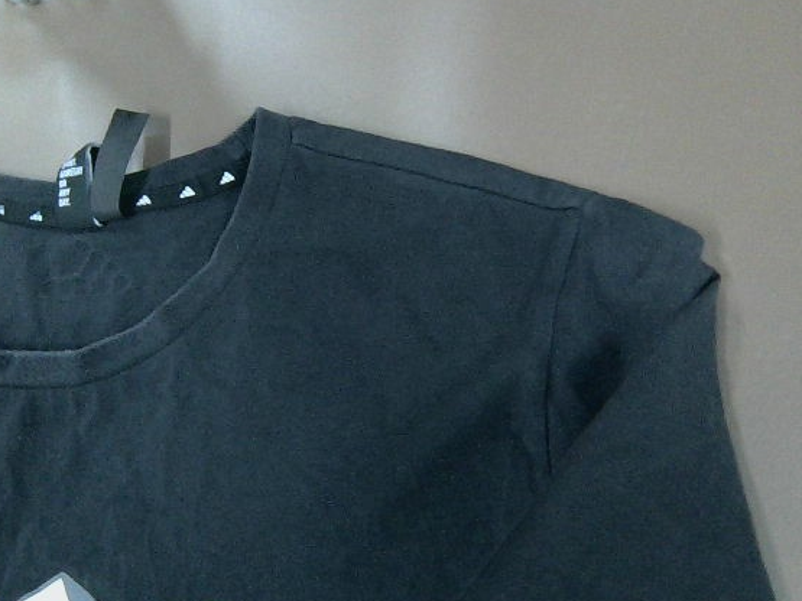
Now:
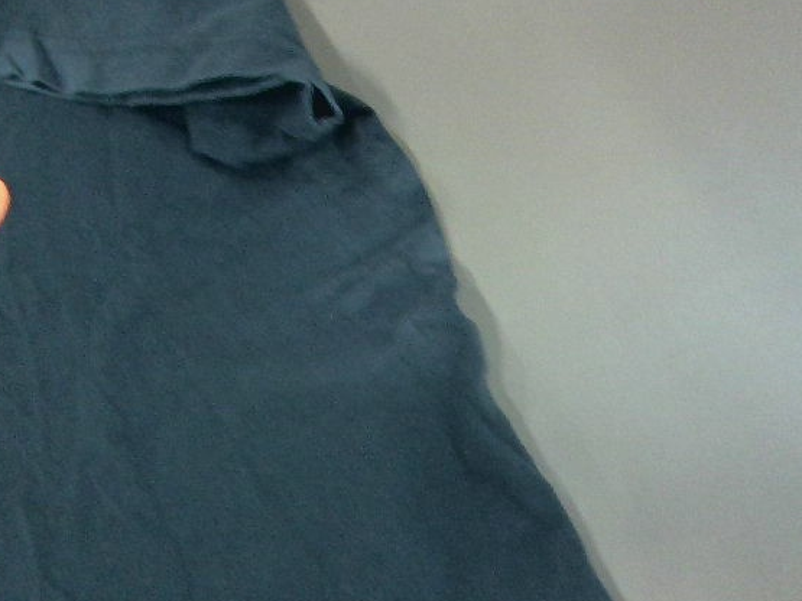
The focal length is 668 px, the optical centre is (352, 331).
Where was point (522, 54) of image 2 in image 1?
out of view
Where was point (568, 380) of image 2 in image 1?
out of view
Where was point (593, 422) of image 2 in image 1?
out of view
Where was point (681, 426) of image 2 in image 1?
out of view
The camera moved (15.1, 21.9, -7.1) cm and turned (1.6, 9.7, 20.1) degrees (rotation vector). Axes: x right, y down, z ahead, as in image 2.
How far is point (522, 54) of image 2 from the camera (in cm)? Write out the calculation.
In image 1: out of view, so can't triangulate
Depth by eye ≈ 27.7 cm
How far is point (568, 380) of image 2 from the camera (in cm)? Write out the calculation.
In image 1: out of view, so can't triangulate
Depth by eye ≈ 24.2 cm
